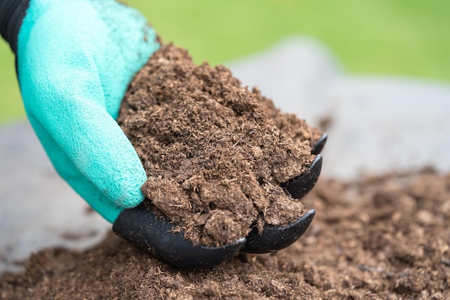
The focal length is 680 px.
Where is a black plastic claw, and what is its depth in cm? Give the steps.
Pixel: (167, 241)
Edges: (116, 221), (226, 260)
Size in the image = sqrt((226 - 116)**2 + (260 - 221)**2) = 117 px
True size ~ 6.8 cm
Depth = focal length * true size / size in the image = 680 * 6.8 / 117 = 39.5 cm
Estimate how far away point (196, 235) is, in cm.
38.4
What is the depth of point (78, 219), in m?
0.562
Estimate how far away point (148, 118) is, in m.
0.425
